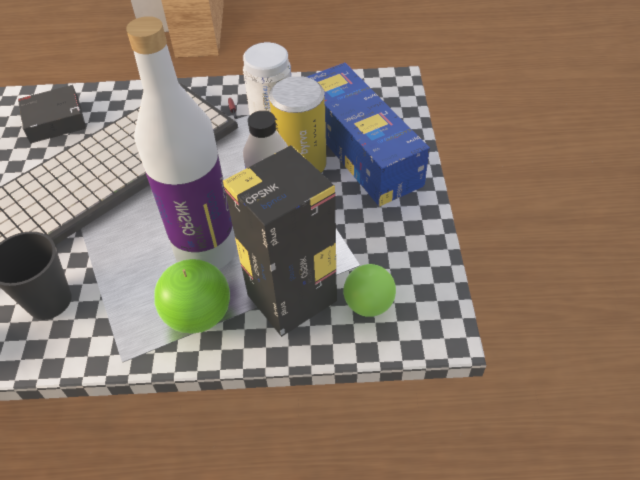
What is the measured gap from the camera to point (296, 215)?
55.9cm

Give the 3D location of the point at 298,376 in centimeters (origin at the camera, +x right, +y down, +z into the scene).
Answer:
(-2.2, 14.3, 66.4)

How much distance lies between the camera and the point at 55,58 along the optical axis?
245.2 cm

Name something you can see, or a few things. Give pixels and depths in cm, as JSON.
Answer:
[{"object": "ball", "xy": [369, 290], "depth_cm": 66.0}, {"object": "bottle", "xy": [179, 154], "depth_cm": 59.7}]

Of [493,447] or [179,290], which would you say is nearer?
[179,290]

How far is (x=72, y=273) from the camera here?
750mm

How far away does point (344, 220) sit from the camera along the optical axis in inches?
31.05

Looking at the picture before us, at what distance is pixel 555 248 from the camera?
1.807 m

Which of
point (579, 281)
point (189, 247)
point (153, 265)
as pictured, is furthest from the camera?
point (579, 281)

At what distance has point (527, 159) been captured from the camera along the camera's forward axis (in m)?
2.033

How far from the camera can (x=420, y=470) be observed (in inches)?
56.23

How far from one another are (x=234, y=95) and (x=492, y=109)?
1.455 m

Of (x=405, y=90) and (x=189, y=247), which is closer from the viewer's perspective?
(x=189, y=247)

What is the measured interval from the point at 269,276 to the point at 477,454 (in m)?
1.039

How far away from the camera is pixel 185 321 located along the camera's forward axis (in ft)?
2.121

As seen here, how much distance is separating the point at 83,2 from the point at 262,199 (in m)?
2.537

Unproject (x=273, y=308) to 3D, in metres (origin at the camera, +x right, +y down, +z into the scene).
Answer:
(-0.048, 0.070, 0.653)

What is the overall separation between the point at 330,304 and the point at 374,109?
26.8cm
